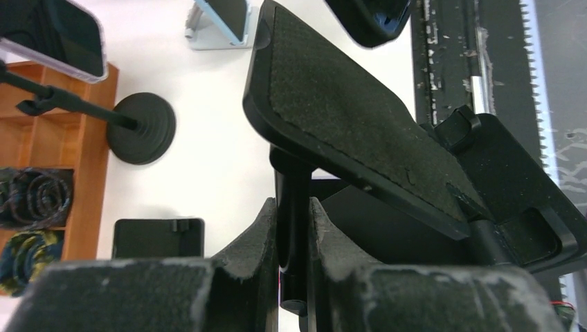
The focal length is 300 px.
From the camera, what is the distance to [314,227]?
10.4cm

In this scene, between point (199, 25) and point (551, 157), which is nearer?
point (551, 157)

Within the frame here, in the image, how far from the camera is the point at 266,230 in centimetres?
10.0

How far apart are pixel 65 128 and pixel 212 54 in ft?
0.88

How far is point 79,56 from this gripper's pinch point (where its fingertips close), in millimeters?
252

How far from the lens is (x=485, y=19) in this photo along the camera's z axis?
14.95 inches

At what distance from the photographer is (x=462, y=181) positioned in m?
0.10

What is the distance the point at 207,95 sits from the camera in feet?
1.46

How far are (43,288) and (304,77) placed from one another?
6.0cm

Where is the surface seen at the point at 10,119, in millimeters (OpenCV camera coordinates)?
(-454, -75, 468)

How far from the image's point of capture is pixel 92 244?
42.6 centimetres

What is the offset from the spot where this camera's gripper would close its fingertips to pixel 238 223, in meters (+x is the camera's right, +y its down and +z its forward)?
(-0.078, 0.056, 0.250)

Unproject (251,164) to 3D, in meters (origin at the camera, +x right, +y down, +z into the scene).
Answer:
(-0.064, -0.004, 0.411)

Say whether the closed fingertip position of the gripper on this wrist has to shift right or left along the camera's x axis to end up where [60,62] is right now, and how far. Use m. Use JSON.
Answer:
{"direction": "left", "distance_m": 0.194}

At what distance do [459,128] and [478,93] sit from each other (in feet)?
0.97

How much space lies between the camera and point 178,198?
42.4cm

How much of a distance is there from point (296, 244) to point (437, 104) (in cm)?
33.8

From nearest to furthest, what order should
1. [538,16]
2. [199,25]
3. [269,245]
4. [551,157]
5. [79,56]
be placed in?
[269,245] → [79,56] → [551,157] → [538,16] → [199,25]

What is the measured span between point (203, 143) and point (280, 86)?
1.292 feet

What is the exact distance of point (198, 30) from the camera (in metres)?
0.46

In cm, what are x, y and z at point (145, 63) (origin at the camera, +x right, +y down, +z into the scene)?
(-24.5, -16.7, 47.8)

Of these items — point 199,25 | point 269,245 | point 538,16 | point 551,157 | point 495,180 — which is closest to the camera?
point 269,245

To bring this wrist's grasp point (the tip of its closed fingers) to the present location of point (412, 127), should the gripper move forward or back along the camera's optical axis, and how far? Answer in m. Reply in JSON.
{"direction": "back", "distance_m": 0.046}

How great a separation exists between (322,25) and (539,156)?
0.32 m

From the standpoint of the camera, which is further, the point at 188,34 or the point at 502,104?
the point at 188,34

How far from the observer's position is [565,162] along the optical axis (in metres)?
0.33

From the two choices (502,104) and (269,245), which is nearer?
(269,245)
